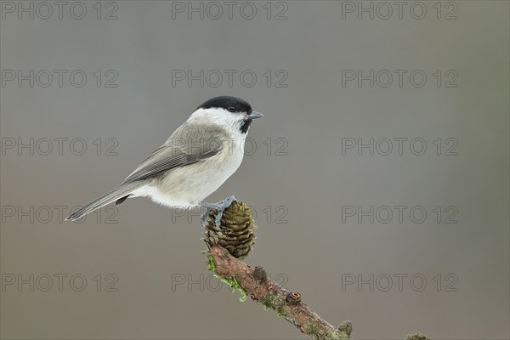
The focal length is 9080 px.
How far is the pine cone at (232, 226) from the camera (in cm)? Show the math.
Edges: (235, 200), (235, 257)
Physical size ≈ 2.7 cm
Size in pixels = 257 - 200 = 57 px
Depth = focal length · physical size / size in pixels = 9080 · 2.7 / 57 = 430.1 cm
